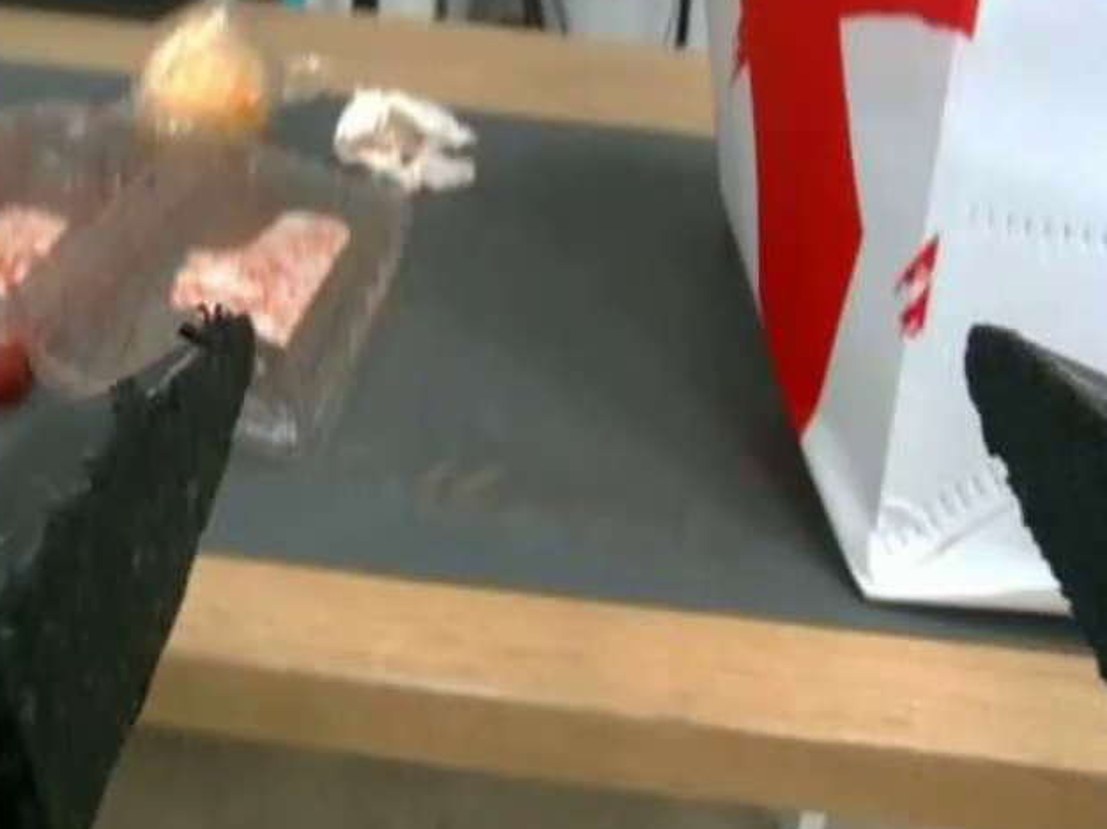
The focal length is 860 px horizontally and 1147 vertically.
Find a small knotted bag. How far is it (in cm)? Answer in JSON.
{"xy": [204, 76], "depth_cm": 49.8}
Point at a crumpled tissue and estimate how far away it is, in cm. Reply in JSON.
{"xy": [402, 138], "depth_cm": 52.4}
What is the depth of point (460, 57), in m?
0.73
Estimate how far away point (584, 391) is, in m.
0.35
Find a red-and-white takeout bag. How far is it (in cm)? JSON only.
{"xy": [1038, 117], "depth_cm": 22.9}
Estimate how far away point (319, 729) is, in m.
0.26
